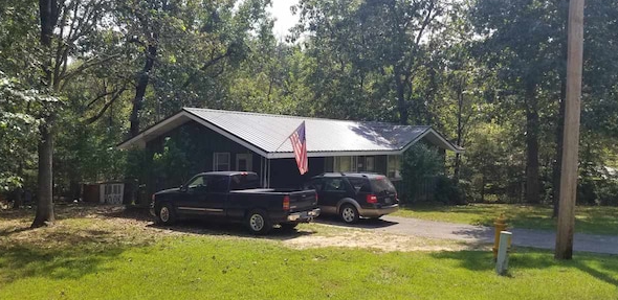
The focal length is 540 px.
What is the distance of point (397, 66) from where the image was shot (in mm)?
35233

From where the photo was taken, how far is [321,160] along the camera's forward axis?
73.0ft

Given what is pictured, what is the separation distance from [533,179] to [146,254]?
26.1 m

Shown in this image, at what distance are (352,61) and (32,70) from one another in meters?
26.2

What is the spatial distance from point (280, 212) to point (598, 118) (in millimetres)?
12778

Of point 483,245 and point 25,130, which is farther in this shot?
point 483,245

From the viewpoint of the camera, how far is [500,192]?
33977 millimetres

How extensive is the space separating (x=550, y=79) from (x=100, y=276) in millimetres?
16972

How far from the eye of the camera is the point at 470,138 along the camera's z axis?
3690cm

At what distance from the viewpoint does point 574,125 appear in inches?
412

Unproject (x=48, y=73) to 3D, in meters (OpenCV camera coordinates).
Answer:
(-7.22, -2.12, 14.89)

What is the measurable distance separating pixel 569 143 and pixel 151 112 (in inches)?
793

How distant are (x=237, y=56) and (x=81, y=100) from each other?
8.19m

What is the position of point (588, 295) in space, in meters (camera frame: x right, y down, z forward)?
(4.16, 2.17, 8.19)

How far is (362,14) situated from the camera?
3482cm

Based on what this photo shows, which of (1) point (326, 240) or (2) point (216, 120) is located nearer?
(1) point (326, 240)

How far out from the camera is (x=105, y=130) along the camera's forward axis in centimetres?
2724

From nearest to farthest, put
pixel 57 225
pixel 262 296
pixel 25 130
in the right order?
1. pixel 262 296
2. pixel 25 130
3. pixel 57 225

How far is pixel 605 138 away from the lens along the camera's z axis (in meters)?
24.9

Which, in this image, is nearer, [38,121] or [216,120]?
[38,121]

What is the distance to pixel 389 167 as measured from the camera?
2673 cm

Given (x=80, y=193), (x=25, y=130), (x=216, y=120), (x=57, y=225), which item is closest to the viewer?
(x=25, y=130)

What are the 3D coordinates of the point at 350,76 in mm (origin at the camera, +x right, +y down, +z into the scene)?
(2909, -5162, 38212)
